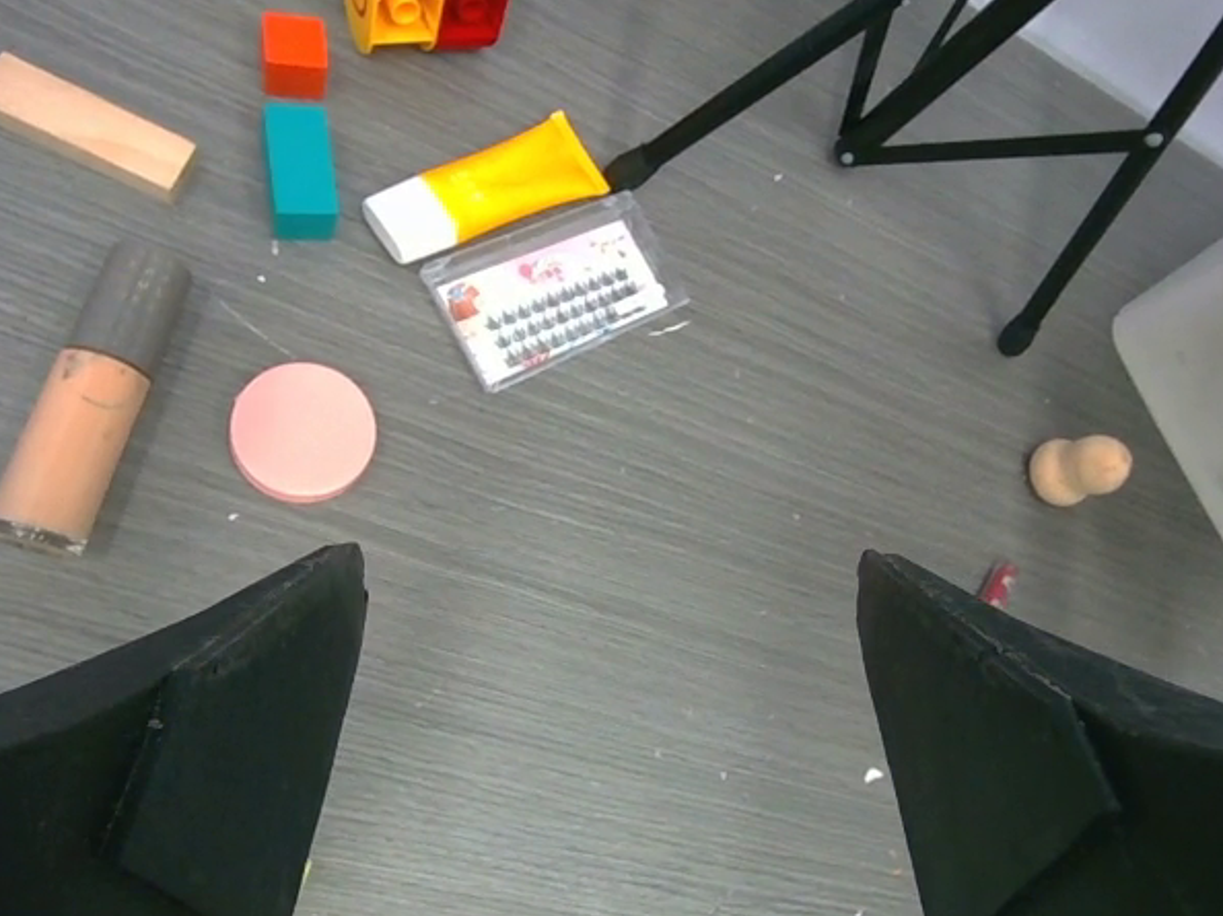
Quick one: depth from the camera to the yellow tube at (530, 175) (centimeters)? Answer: 41.6 cm
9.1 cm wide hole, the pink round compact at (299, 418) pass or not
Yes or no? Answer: yes
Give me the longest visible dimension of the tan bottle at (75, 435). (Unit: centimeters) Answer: 11.6 cm
